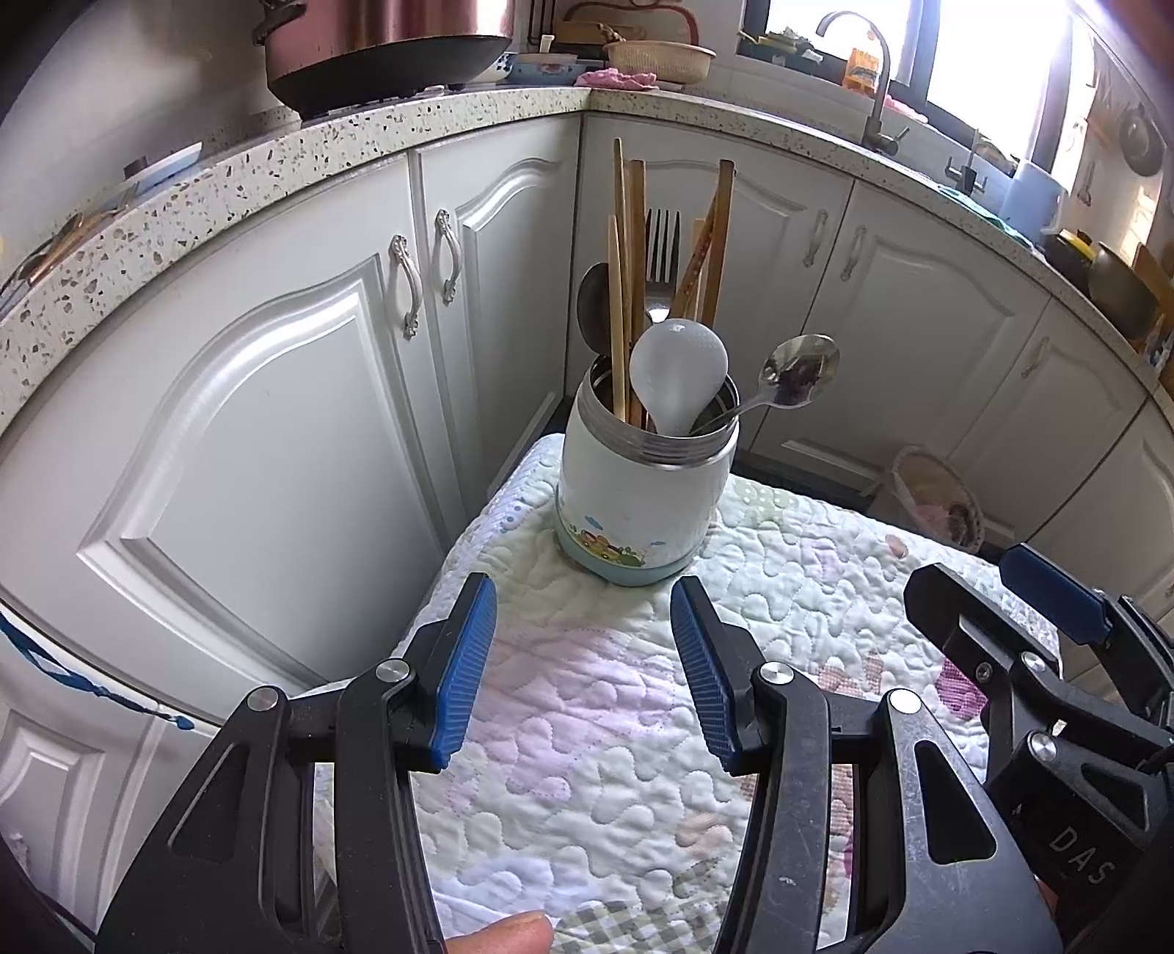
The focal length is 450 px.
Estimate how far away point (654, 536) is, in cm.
24.7
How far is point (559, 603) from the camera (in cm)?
27.8
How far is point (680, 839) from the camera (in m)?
0.19
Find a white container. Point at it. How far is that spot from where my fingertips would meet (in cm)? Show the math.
Where the fingertips would meet: pixel (579, 598), depth ~ 13.1 cm
White container: pixel (637, 494), depth ~ 22.4 cm
Forward = object depth - fingertip depth = 22.4 - 13.1 = 9.3 cm
Right of the fingertips ~ 2.9 cm
Down from the fingertips ~ -2.7 cm
Total distance = sqrt(forward**2 + right**2 + down**2) = sqrt(9.3**2 + 2.9**2 + (-2.7)**2) = 10.1 cm
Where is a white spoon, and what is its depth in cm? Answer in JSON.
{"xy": [679, 365], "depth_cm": 22.4}
